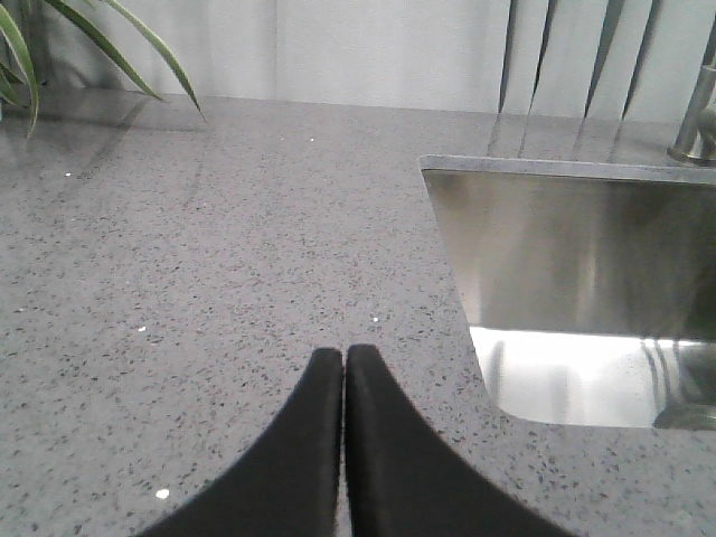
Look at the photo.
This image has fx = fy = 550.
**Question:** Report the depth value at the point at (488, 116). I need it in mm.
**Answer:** Depth: 688 millimeters.

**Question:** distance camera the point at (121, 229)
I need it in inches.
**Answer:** It's 14.8 inches away.

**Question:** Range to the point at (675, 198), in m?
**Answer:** Looks like 0.572 meters.

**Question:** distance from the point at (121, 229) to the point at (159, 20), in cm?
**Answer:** The distance is about 39.6 centimeters.

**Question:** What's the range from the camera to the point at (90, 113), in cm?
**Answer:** Approximately 61.0 centimeters.

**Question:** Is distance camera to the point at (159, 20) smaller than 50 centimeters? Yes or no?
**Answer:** no

